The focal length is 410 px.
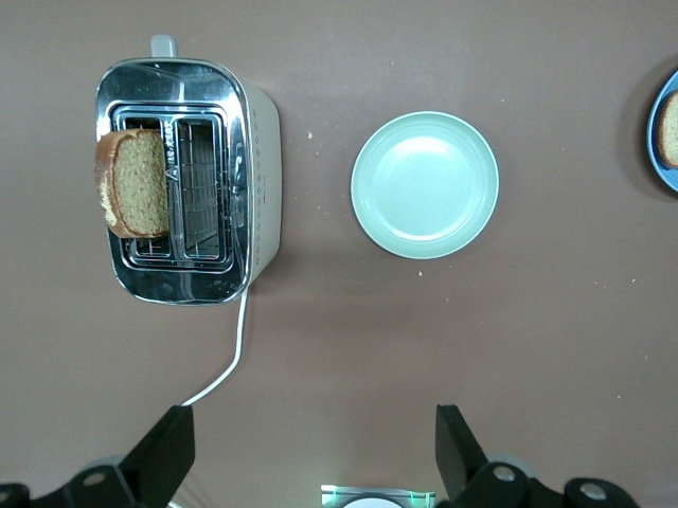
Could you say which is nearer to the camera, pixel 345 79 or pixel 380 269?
pixel 345 79

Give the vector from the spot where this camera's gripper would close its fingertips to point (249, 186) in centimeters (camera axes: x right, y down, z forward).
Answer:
(-8.3, -13.4, 24.7)

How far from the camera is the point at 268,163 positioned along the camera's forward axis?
1.584 feet

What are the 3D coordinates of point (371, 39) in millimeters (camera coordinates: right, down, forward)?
(38, -288, 536)

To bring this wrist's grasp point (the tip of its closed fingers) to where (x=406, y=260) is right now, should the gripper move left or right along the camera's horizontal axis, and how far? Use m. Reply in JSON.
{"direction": "right", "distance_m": 0.104}

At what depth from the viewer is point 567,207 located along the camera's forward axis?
57.8cm

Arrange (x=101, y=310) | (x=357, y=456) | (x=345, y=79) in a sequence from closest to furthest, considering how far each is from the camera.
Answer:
(x=345, y=79)
(x=101, y=310)
(x=357, y=456)

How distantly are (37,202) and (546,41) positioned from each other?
0.751m

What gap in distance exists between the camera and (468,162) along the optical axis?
0.558 metres

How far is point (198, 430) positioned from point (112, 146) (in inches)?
20.26

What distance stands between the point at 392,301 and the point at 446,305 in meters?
0.082

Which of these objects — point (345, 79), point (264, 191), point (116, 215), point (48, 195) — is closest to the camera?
point (116, 215)

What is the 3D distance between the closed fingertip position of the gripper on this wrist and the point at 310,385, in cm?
52.0

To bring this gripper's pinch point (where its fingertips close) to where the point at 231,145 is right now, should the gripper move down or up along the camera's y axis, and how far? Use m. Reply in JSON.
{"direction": "up", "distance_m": 0.172}

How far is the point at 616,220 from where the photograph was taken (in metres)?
0.580

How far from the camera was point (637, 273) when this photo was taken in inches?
23.49

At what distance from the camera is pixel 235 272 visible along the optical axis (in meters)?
0.431

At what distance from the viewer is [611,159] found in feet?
1.838

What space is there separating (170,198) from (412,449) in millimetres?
551

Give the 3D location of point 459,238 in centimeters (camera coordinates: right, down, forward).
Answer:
(16.4, -2.8, 57.8)

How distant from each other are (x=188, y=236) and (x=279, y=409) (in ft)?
1.220

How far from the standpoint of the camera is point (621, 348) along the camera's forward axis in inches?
24.61

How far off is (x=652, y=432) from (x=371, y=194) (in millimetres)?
596

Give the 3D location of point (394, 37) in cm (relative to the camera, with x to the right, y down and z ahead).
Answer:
(6.8, -29.0, 53.4)

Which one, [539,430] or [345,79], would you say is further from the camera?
[539,430]

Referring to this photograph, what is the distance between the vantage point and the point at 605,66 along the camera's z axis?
533mm

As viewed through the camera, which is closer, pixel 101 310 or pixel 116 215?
pixel 116 215
